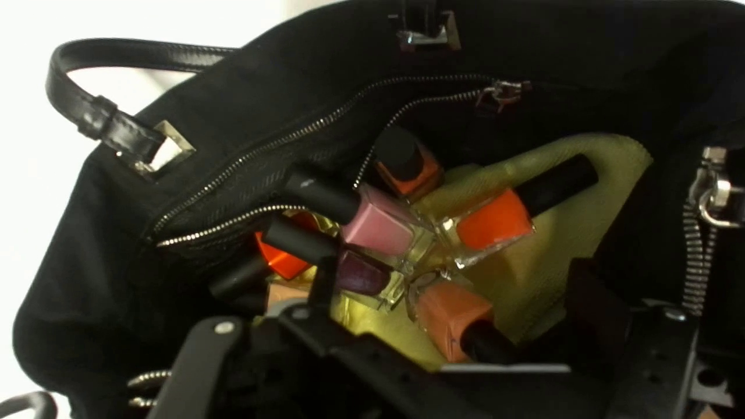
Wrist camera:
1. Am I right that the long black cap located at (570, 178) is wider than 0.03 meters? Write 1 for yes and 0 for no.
0
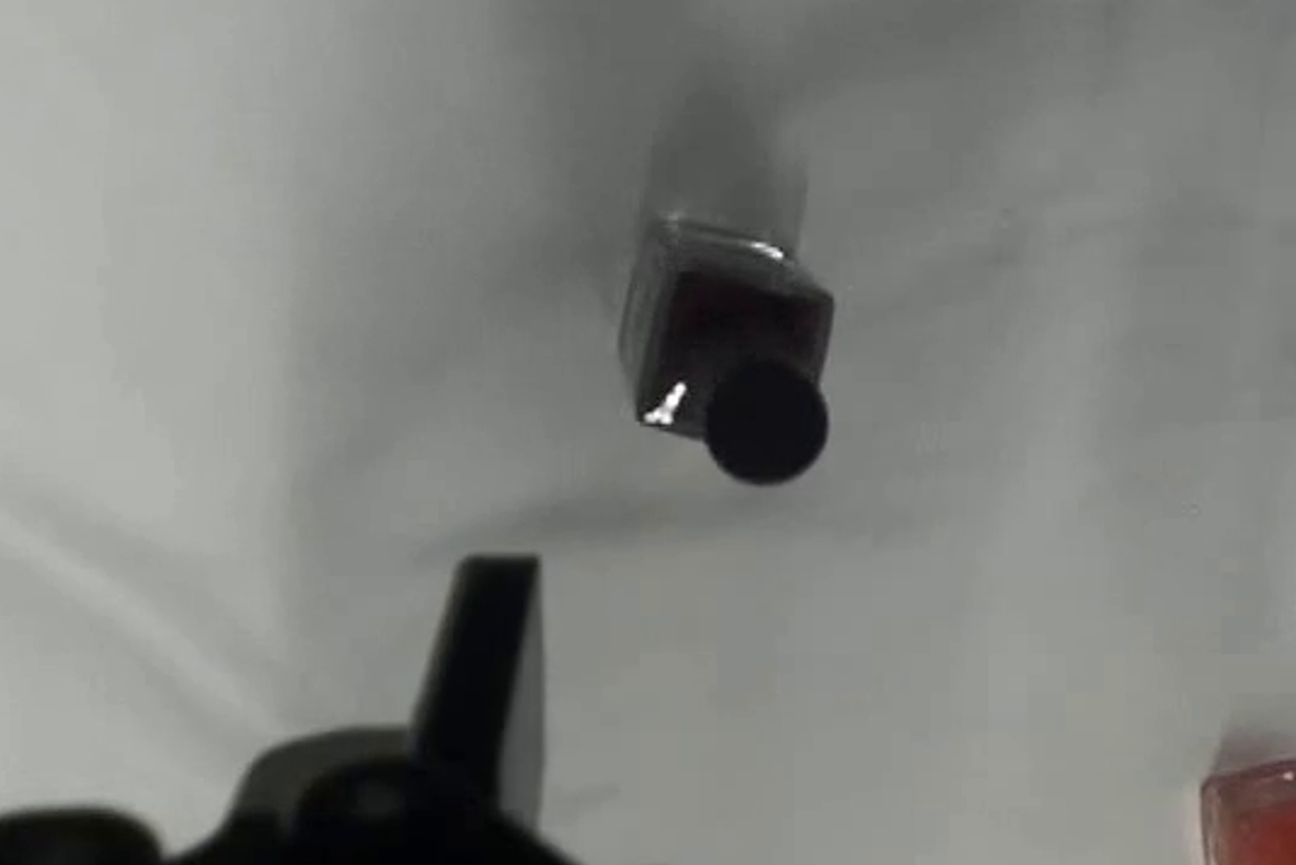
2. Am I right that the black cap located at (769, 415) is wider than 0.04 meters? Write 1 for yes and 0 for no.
0
